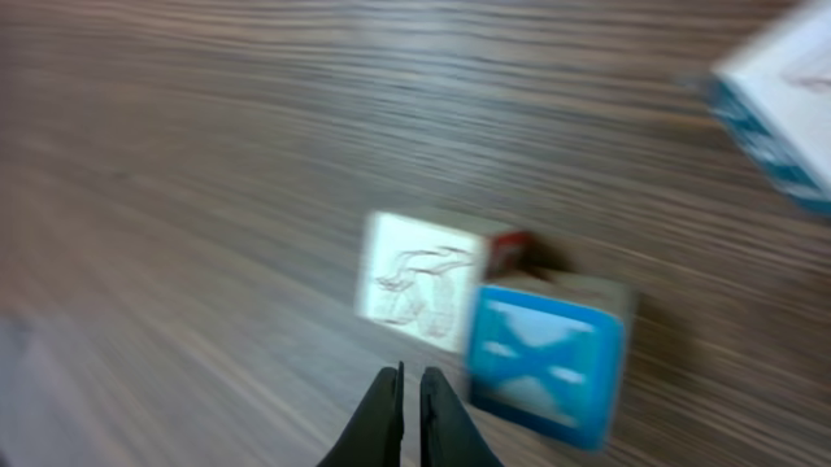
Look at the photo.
Going by the photo, to move the cube located at column 552, row 319 to where the red drawing located at column 417, row 284 is, would you go right or left? Return JSON.
Answer:
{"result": "left"}
Is the cube located at column 552, row 319 too wide to fit between the fingers when they open to 2 inches? Return JSON.
Answer:
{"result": false}
